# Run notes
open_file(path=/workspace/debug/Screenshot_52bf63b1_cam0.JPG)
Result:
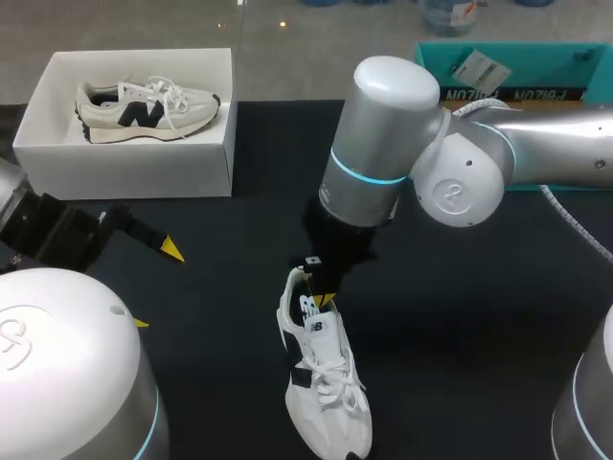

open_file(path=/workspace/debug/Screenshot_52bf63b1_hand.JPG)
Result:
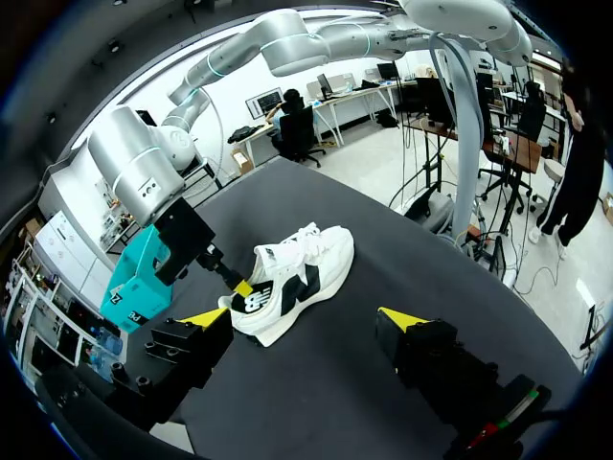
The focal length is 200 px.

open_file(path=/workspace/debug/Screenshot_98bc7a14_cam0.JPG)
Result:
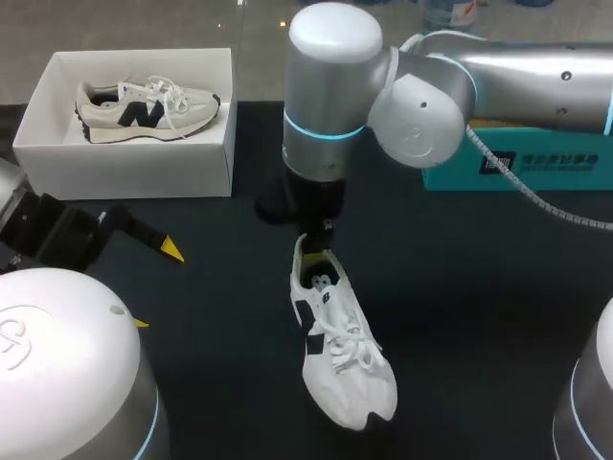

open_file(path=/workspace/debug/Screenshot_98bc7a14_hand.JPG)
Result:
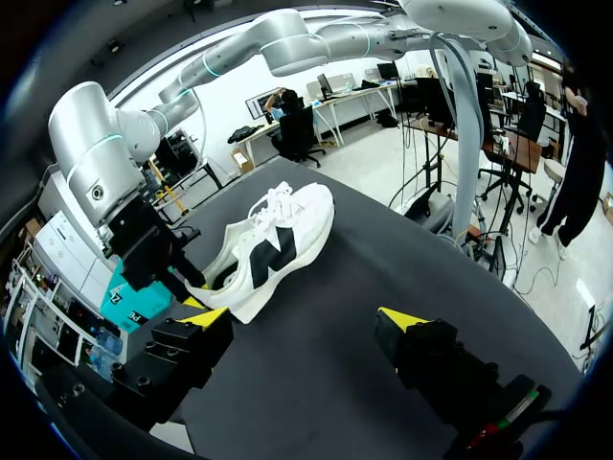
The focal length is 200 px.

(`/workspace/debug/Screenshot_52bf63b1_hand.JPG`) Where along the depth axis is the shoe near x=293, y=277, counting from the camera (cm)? 34
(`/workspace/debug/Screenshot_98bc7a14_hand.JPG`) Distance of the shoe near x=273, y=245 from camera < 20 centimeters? No
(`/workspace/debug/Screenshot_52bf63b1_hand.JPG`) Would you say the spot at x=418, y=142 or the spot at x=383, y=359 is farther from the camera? spot at x=418, y=142
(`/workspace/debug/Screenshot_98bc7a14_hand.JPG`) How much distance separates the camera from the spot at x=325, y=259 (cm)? 44
